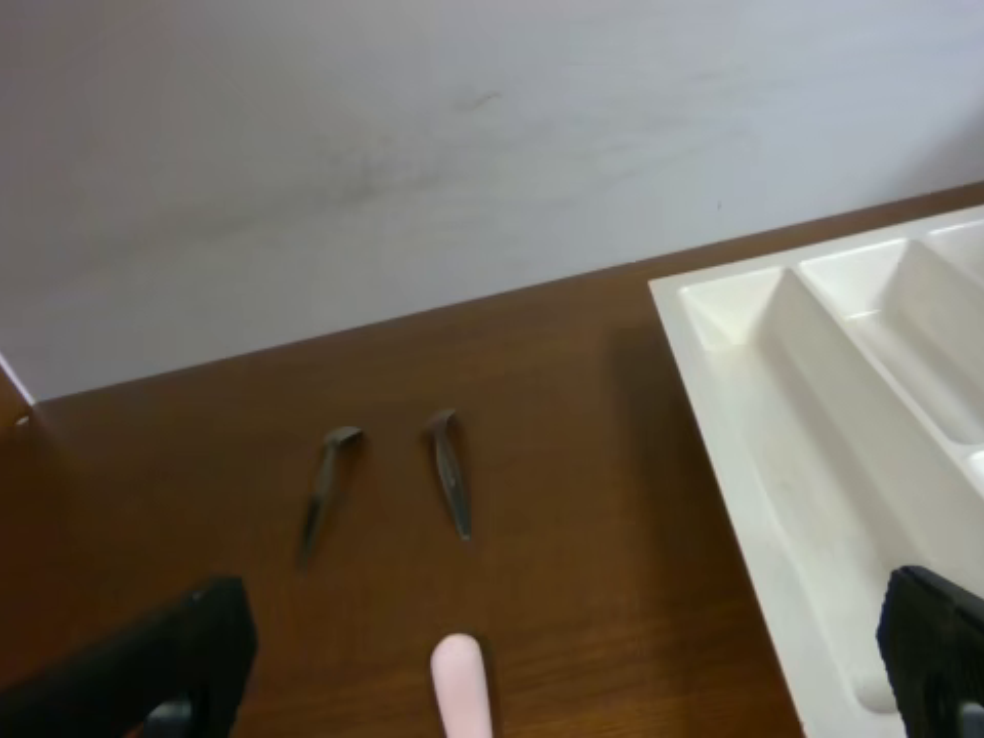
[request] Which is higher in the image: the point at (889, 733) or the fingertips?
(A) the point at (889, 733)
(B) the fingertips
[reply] B
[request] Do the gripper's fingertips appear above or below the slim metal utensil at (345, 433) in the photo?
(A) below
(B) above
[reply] A
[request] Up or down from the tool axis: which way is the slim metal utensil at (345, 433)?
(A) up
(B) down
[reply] B
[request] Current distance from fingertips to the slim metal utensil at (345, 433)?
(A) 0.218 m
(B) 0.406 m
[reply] B
